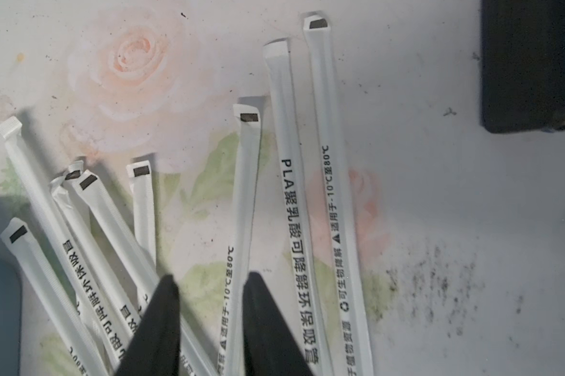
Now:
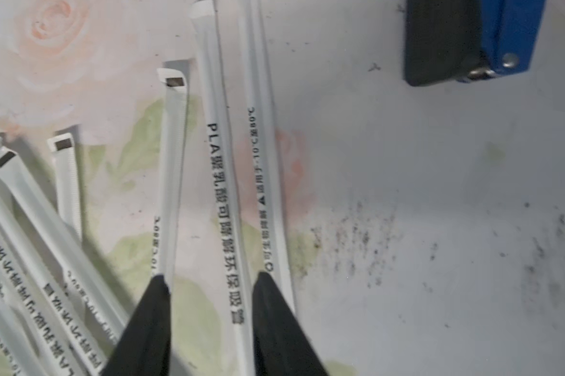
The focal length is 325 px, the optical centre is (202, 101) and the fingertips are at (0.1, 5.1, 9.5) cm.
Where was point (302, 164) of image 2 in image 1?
[376, 204]
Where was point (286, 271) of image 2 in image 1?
[362, 312]
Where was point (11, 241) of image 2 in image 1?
[89, 260]
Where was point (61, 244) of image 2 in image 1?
[138, 267]
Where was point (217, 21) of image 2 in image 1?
[290, 62]
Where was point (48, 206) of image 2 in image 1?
[126, 229]
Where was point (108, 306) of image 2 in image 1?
[182, 333]
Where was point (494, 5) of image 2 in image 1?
out of view
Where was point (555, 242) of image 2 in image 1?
out of view
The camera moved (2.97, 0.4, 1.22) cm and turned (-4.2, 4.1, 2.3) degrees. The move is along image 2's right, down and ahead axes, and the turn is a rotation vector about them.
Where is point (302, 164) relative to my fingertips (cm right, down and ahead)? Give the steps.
Same point in image 1: (376, 204)
Lens distortion: small
Without the rotation = (376, 204) rotated by (4.2, -4.1, -2.3) degrees = (347, 169)
Disparity in x = 347 - 302 = 45 px
Pixels from centre = 347 - 202 = 145 px
Depth = (focal length * move right - pixels from centre * move ahead) / disparity = (325 * 2.97 - 145 * 1.22) / 45 = (965.25 - 176.9) / 45 = 788.35 / 45 = 17.5 cm
Right of the camera ≈ 5.4 cm
Down from the camera ≈ 3.2 cm
From the fingertips = (right, down, depth) - fingertips = (5.4, 3.2, 17.5) - (0.1, 5.1, 9.5) = (5.3, -1.9, 8.0) cm
Is that point where the fingertips would close? no
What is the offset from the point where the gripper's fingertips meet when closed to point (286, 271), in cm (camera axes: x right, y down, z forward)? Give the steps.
Same point in image 1: (362, 312)
Lens distortion: small
Without the rotation = (362, 312) rotated by (4.2, -4.1, -2.3) degrees = (335, 268)
Disparity in x = 335 - 286 = 49 px
Pixels from centre = 335 - 202 = 133 px
Depth = (focal length * move right - pixels from centre * move ahead) / disparity = (325 * 2.97 - 133 * 1.22) / 49 = (965.25 - 162.26) / 49 = 802.99 / 49 = 16.4 cm
Right of the camera ≈ 4.3 cm
Down from the camera ≈ 8.0 cm
From the fingertips = (right, down, depth) - fingertips = (4.3, 8.0, 16.4) - (0.1, 5.1, 9.5) = (4.2, 2.9, 6.9) cm
Is that point where the fingertips would close? no
